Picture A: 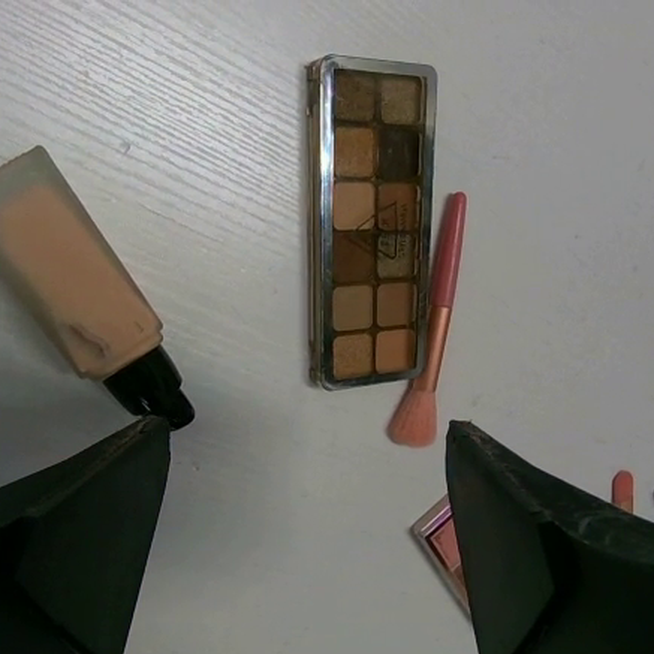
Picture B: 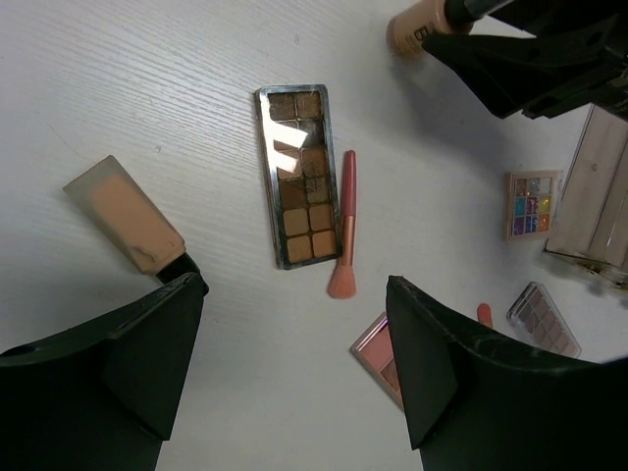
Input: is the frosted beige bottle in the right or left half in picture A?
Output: left
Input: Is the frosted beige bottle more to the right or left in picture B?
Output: right
